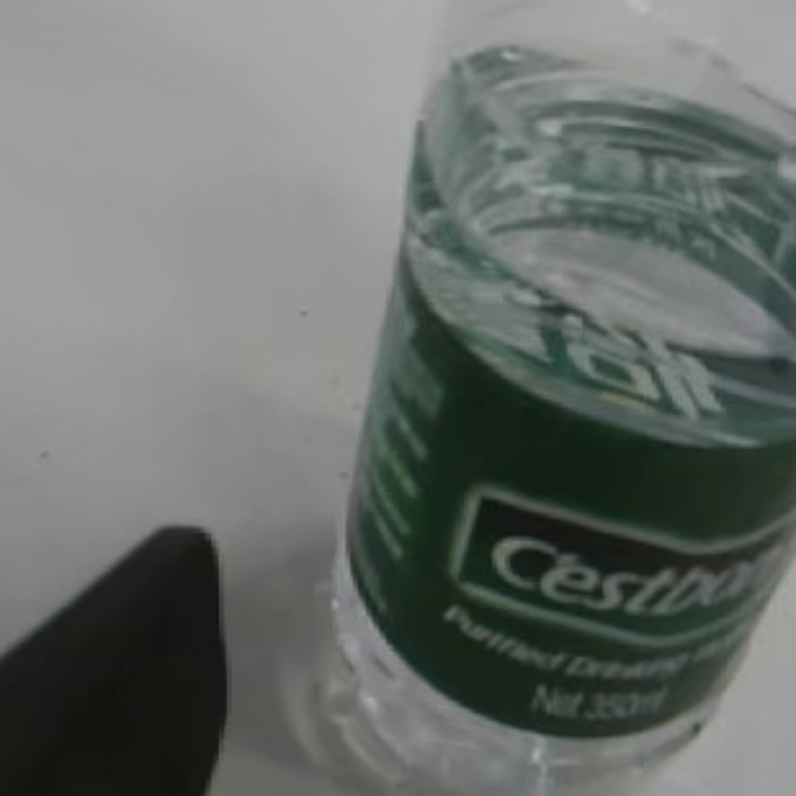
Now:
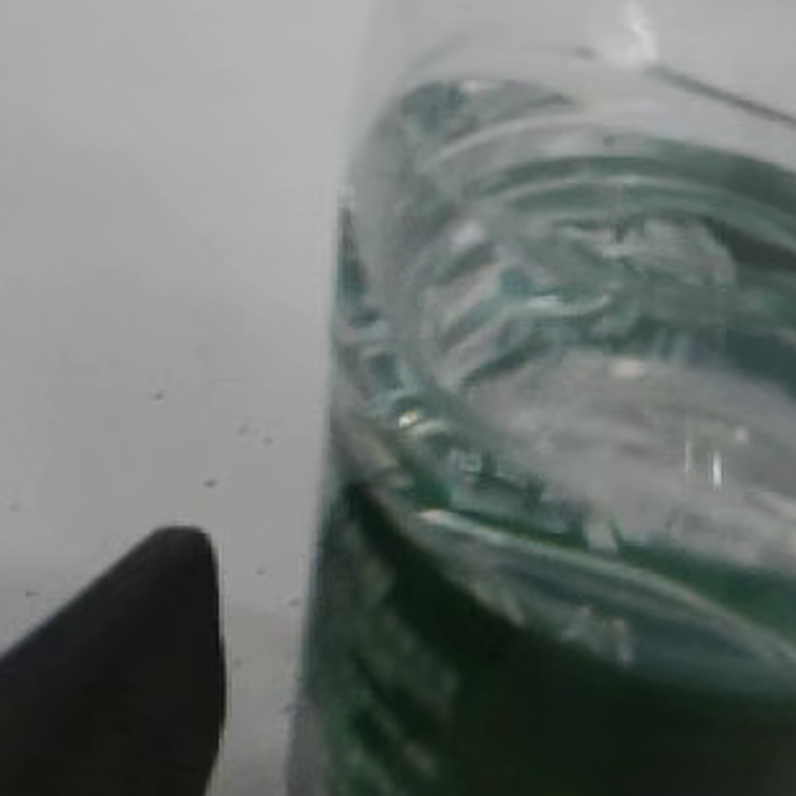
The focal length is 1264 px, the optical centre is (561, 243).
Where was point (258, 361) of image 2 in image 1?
[353, 232]
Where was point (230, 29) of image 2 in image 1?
out of view
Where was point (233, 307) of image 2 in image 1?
[338, 188]
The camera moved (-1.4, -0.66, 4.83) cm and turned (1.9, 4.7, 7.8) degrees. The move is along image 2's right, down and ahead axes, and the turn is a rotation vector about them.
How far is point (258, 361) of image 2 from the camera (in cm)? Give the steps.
Same point in image 1: (353, 232)
Lens distortion: small
With the camera's turn undone = (353, 232) rotated by (-1.9, -4.7, -7.8) degrees = (248, 310)
Shift in y = 310 - 361 = -51 px
Pixels from centre = 310 - 243 = 67 px
Depth = (focal length · move down - pixels from centre · move ahead) / shift = (1264 · (-0.66) - 67 · 4.83) / (-51) = (-834.24 - 323.61) / (-51) = -1157.85 / (-51) = 22.7 cm
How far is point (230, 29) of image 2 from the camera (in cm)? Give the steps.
Same point in image 1: out of view, so can't triangulate
Estimated depth ≈ 32.7 cm
